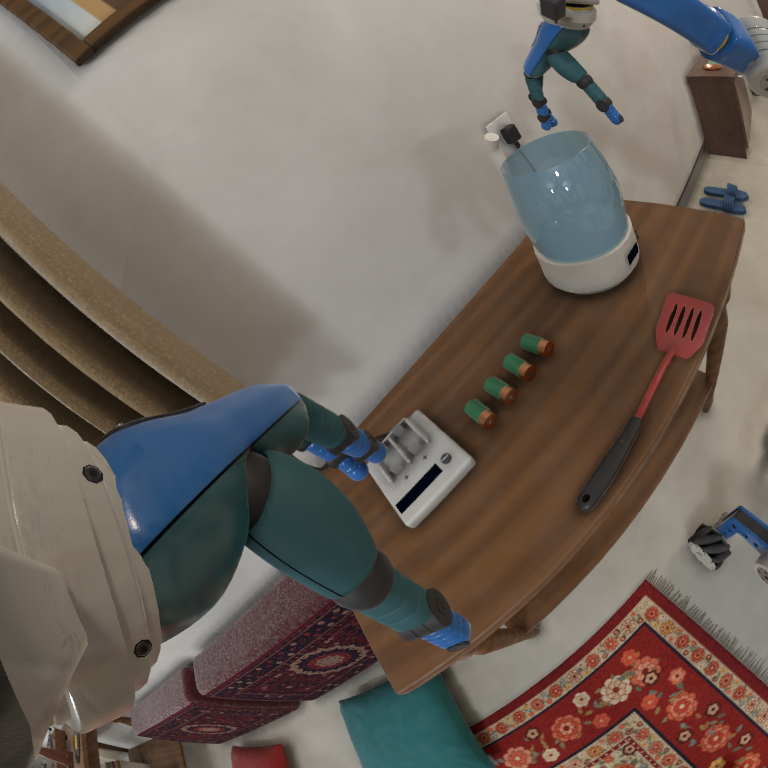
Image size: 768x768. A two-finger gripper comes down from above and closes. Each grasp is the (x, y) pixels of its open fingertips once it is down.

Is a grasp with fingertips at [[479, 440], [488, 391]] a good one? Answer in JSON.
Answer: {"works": false, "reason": "blocked"}

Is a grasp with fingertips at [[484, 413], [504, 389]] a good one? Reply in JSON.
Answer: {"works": false, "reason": "finger_hits_object"}

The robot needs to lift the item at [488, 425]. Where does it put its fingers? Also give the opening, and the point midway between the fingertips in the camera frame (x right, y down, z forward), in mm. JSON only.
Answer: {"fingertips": [[472, 428], [493, 405]], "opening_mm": 47, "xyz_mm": [143, 47, 478]}

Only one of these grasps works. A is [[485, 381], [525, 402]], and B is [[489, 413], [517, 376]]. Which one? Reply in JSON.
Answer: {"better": "A", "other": "blocked"}

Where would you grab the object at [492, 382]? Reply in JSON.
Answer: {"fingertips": [[492, 406], [511, 382]]}

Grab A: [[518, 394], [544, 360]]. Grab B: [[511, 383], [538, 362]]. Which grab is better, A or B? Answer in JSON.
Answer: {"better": "B", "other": "blocked"}

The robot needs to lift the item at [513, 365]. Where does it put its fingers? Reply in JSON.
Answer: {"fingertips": [[511, 382], [529, 360]]}

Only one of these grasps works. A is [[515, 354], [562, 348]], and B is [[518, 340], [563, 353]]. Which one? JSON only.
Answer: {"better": "B", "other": "blocked"}

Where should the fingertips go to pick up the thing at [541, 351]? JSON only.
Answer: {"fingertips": [[518, 340], [555, 362]]}

